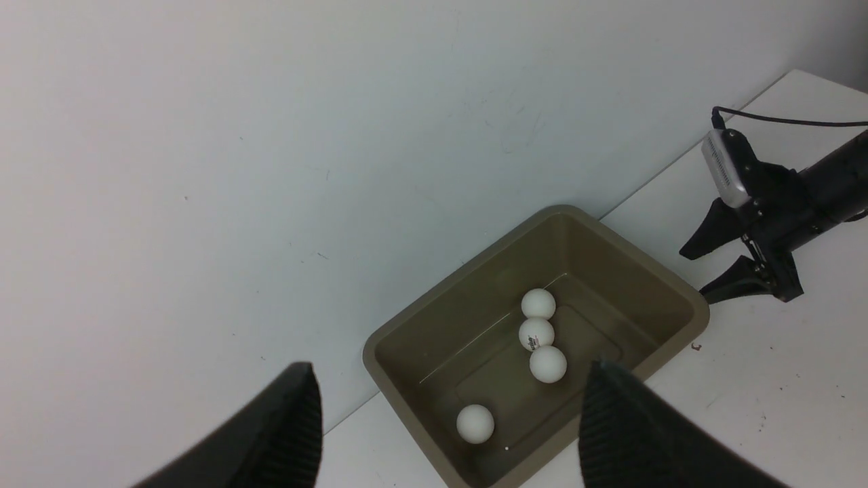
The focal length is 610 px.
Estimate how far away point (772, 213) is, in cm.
55.3
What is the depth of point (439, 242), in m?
0.64
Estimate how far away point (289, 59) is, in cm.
44.1
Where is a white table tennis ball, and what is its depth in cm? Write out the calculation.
Position in the image: (475, 422)
Opposite edges: (475, 404), (475, 443)
Apparent span = 443 - 404 = 39 px
Physical span ≈ 3.8 cm
Depth = focal length · physical span / apparent span = 610 · 3.8 / 39 = 59.4 cm
